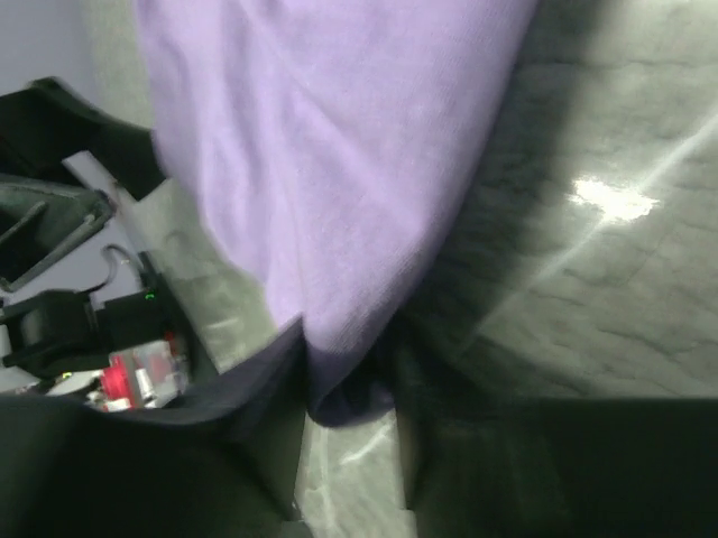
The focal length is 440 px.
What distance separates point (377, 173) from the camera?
4.67 inches

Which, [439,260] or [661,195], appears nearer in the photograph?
[661,195]

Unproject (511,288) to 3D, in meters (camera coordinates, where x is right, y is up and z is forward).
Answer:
(0.035, -0.005, 0.109)

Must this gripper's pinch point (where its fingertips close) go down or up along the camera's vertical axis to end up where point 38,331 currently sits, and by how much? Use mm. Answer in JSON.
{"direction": "down", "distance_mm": 45}

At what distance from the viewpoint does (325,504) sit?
10.12 inches

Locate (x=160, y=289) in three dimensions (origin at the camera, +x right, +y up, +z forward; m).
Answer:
(-0.246, -0.027, 0.522)

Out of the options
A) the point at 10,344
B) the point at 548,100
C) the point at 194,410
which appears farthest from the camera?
the point at 10,344

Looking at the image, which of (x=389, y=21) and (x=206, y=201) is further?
(x=206, y=201)

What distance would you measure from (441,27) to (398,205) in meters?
0.041

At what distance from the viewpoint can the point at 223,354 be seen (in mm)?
370

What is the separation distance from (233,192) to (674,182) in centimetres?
17.1

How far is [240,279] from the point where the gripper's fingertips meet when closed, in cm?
15.4

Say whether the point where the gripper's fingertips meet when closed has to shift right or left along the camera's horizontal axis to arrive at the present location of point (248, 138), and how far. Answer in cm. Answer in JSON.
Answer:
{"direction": "left", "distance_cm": 4.6}

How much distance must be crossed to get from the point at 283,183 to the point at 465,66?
87 millimetres

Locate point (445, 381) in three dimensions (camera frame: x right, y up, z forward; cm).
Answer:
(1.5, -2.3, 8.6)

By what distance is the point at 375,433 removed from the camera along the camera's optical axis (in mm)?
184

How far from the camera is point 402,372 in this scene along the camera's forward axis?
9.7cm

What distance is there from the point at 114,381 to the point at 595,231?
1624 mm

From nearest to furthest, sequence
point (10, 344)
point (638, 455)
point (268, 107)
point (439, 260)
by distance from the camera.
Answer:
point (638, 455)
point (439, 260)
point (268, 107)
point (10, 344)

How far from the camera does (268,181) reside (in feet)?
0.587

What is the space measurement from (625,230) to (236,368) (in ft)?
0.275

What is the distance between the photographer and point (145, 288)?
0.556 meters

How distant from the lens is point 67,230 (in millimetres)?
236

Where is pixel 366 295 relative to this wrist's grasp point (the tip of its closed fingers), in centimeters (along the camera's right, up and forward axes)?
(0.5, 1.1, -3.2)

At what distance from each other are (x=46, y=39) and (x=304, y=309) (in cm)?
66.6

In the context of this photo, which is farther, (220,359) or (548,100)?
(220,359)

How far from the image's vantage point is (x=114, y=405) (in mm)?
1439
